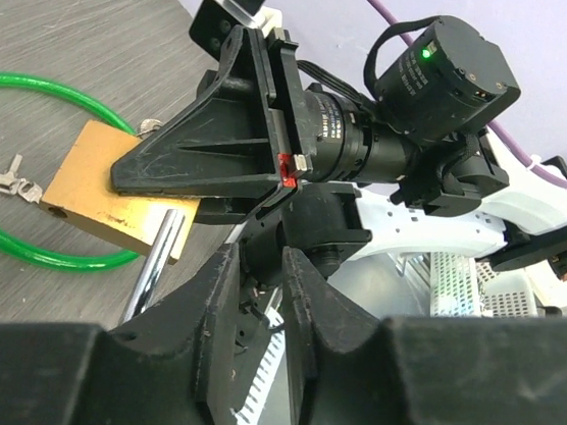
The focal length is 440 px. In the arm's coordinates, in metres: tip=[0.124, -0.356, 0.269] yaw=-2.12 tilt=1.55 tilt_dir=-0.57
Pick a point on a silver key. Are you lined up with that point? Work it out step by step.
Silver key: at (6, 183)
Going straight down, the gripper lands at: (4, 399)
Gap right in the picture ~ -0.054 m
Gap up in the picture ~ 0.152 m
Picture right, in the arm's axes = (cos(yaw), sin(yaw)) = (cos(-2.12), sin(-2.12)) = (-0.522, -0.853)
Picture up, in the arm's axes = (-sin(yaw), cos(yaw)) = (0.853, -0.522)
Move = gap right * picture right + gap up * picture up = -0.054 * (-0.522, -0.853) + 0.152 * (0.853, -0.522) = (0.158, -0.033) m
Target = tip + move = (0.124, -0.356) + (0.158, -0.033) = (0.282, -0.389) m
Distance to move = sqrt(0.158**2 + (-0.033)**2) = 0.161 m
Lined up (within 0.02 m)? 0.161 >= 0.02, so no
